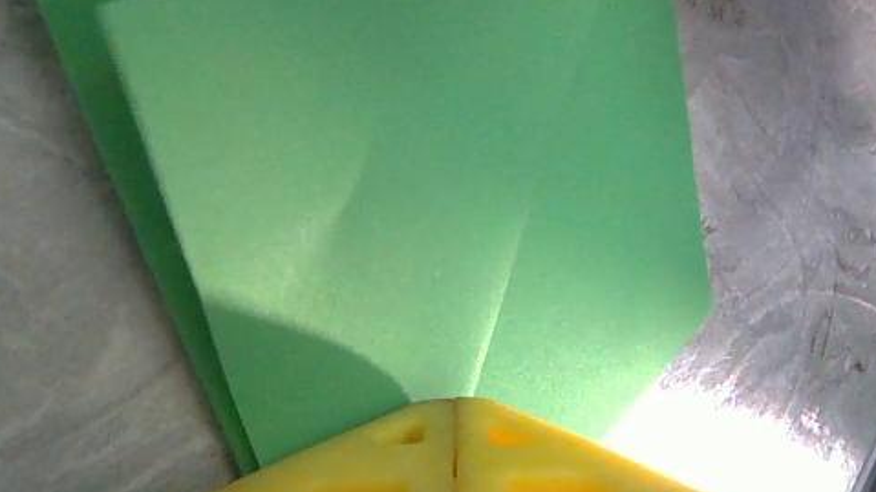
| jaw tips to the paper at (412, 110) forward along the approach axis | 0.9 centimeters. |
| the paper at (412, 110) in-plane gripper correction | Left 0.4 centimeters, up 4.2 centimeters. |
